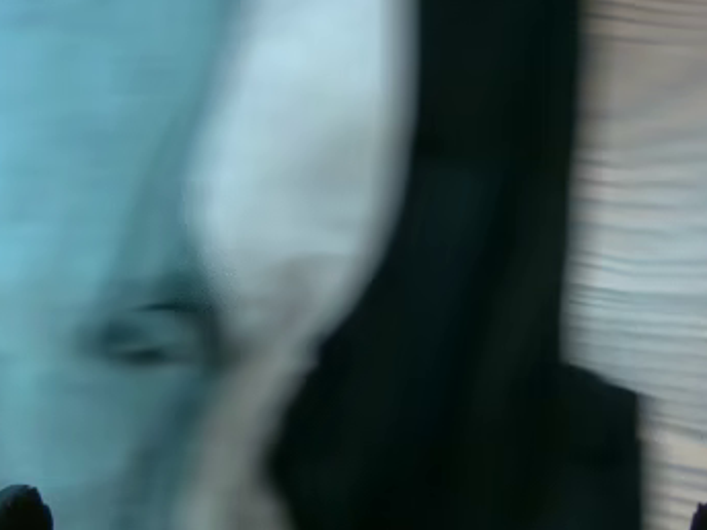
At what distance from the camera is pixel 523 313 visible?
0.699ft

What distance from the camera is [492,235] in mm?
212

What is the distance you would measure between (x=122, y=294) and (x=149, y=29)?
78mm

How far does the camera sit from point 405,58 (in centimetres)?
21.0

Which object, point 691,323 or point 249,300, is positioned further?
point 691,323

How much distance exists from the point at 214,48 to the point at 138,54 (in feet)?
0.07

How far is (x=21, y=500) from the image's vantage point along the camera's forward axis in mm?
89

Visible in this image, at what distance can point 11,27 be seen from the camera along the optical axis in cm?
20.3

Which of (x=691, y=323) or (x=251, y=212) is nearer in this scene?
(x=251, y=212)

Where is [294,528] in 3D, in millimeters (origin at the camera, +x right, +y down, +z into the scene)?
(-17, 76, 190)

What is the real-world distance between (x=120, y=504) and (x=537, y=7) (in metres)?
0.20

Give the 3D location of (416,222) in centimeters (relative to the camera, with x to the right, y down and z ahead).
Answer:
(2.0, -1.3, 20.8)

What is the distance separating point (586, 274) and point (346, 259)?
8.5 cm

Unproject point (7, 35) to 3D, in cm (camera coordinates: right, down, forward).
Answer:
(-10.3, -6.8, 20.3)

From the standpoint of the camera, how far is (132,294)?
0.19 metres

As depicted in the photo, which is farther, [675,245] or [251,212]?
[675,245]

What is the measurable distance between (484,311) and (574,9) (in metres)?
0.10

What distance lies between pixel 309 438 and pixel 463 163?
0.10 meters

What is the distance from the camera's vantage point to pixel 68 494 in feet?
0.61

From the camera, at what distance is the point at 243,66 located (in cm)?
20.2

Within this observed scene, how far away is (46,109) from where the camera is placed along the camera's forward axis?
197mm
